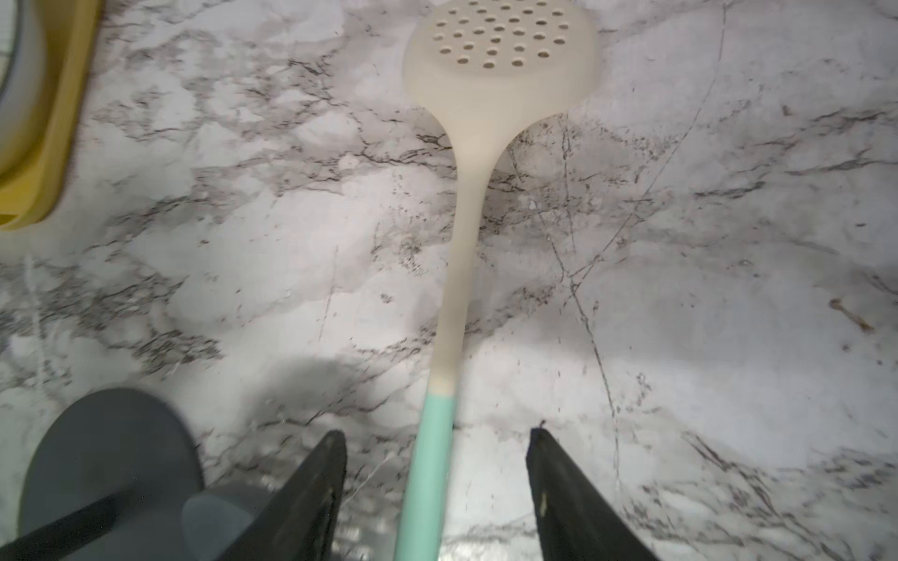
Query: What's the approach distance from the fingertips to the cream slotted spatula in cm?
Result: 11.4cm
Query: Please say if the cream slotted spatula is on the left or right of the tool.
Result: right
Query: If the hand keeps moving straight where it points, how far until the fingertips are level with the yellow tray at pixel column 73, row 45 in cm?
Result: 22.8cm
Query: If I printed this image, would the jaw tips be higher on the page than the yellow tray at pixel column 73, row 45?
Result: no
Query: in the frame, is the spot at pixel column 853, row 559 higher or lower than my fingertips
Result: lower
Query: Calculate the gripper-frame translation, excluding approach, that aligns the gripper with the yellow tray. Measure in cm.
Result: left by 28.8cm; up by 12.7cm
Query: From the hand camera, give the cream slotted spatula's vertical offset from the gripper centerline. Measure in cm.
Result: up by 10.4cm
